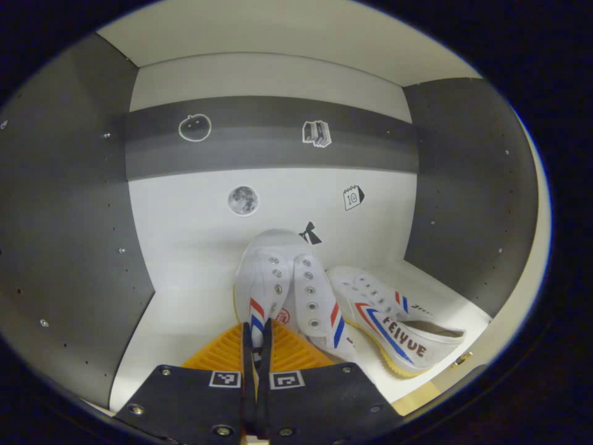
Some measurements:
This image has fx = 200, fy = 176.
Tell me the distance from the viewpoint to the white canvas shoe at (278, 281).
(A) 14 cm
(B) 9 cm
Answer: A
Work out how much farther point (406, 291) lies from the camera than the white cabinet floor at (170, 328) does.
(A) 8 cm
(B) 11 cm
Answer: B
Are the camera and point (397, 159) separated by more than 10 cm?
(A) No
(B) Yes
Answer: B
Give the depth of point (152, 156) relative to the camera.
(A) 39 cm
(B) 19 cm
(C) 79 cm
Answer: B
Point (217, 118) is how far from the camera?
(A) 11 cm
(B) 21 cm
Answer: B
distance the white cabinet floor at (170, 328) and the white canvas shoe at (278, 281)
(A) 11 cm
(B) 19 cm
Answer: B
